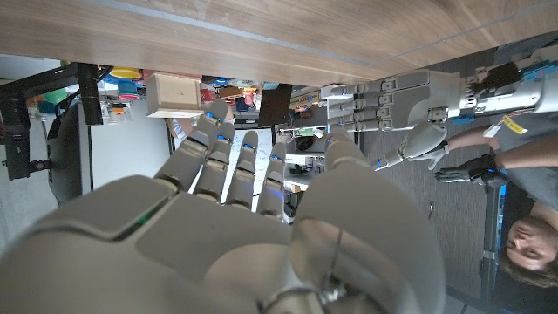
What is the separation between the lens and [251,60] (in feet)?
1.637

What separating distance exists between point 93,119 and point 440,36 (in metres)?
0.867

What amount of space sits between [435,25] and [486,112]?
226 mm

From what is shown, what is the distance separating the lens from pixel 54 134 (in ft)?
2.314

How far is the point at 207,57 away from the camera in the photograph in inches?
18.02

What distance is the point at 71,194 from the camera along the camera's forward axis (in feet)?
2.048

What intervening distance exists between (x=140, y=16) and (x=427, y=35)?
573 millimetres

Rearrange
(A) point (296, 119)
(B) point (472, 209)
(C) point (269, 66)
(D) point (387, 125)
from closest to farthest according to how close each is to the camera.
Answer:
(D) point (387, 125)
(C) point (269, 66)
(B) point (472, 209)
(A) point (296, 119)

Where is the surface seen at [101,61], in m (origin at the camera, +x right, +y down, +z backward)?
(-0.394, -0.210, -0.438)

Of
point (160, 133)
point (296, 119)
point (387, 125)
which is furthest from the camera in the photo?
point (296, 119)

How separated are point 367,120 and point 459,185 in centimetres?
170.3

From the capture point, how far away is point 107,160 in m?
1.783

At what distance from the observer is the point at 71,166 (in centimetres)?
61.2

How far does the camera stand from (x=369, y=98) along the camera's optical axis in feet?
1.147

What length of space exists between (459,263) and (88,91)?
2.441 metres

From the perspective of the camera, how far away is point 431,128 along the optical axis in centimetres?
29.2

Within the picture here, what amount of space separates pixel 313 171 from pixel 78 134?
2.059m

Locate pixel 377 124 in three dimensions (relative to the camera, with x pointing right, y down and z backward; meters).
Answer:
(0.185, -0.062, -0.348)

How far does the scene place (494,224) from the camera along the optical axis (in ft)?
4.580

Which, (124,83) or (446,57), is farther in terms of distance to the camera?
(124,83)

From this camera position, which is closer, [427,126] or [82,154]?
[427,126]

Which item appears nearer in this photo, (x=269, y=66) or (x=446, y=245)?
(x=269, y=66)

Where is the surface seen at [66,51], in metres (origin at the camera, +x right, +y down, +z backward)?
(-0.410, -0.201, -0.380)
